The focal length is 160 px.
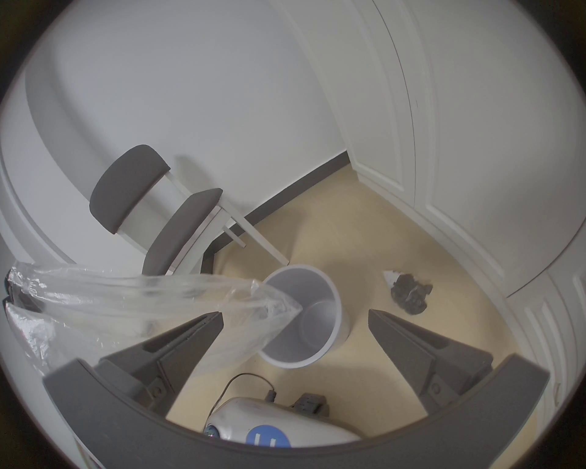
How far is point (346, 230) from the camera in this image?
0.665 metres

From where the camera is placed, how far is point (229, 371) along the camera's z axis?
0.506m

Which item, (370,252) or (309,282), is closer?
(309,282)

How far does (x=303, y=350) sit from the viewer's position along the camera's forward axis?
1.306 ft

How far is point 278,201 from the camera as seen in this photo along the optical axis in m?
0.978

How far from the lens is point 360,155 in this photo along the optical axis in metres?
0.605

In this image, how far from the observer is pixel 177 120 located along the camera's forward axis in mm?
534

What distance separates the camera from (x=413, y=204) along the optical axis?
1.489 ft

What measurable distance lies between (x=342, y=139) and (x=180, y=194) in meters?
0.991

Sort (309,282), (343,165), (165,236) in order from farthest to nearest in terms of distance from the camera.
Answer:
(343,165), (165,236), (309,282)

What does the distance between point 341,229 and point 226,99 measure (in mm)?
804

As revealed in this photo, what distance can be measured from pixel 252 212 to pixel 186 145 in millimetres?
535

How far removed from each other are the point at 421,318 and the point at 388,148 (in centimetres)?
51.8

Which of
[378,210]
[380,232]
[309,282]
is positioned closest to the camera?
[309,282]

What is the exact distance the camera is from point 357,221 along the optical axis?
0.661 metres

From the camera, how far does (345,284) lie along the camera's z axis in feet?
1.738

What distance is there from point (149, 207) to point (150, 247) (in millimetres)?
365

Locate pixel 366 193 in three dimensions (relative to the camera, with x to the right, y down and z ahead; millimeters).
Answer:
(362, -205, 731)

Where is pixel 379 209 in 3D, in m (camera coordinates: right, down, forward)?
(0.381, -0.113, 0.639)

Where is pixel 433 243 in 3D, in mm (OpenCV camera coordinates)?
(490, 30, 440)

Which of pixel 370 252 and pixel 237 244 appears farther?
pixel 237 244

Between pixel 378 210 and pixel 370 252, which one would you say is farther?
pixel 378 210

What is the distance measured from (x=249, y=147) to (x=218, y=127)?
18.7 centimetres
